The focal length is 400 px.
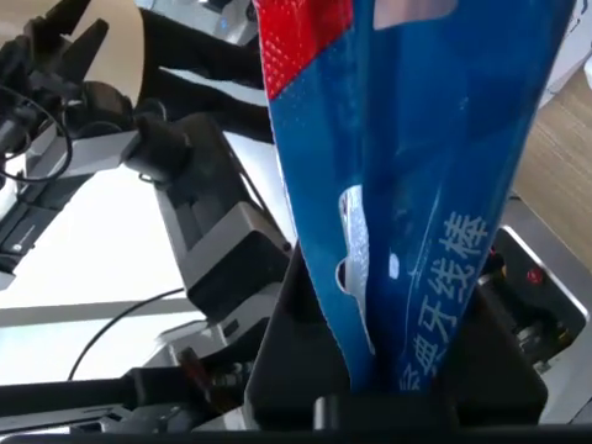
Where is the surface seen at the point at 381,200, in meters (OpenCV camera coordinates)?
(0.014, -0.003, 0.062)

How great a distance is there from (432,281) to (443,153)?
0.020 meters

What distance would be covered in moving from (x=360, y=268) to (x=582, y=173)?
0.375 meters

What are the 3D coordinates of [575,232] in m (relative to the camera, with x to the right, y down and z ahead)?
(0.252, 0.009, 0.342)

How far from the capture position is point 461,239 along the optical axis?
0.193 feet

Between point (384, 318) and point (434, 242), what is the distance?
0.67 inches

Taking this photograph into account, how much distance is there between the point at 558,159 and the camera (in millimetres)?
359

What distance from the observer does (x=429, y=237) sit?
0.061 meters

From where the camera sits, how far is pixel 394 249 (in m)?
0.064

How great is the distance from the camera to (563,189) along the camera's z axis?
35.3 cm

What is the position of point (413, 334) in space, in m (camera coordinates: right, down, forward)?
(0.020, 0.019, 0.067)

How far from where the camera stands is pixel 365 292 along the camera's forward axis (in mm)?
69

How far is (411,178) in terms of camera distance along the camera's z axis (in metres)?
0.060

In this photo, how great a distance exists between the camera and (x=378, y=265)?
0.218ft

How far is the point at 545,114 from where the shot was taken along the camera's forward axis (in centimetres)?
37.1
